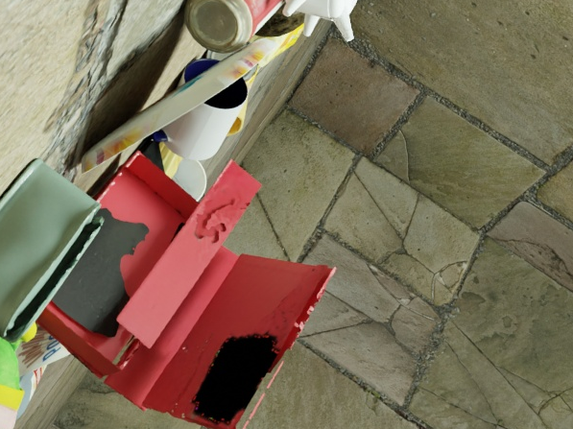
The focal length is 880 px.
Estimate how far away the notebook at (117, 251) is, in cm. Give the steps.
Opposite edges: (159, 157), (79, 358)
Real size ≈ 26.0 cm
Apparent size = sqrt((159 - 79)^2 + (358 - 157)^2) = 216 px
Depth = focal length * real size / apparent size = 880 * 26.0 / 216 = 105.9 cm
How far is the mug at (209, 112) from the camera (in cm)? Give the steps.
Opposite edges: (224, 61), (180, 157)
Real size ≈ 12.3 cm
Apparent size = sqrt((224 - 180)^2 + (157 - 61)^2) = 106 px
Depth = focal length * real size / apparent size = 880 * 12.3 / 106 = 102.1 cm
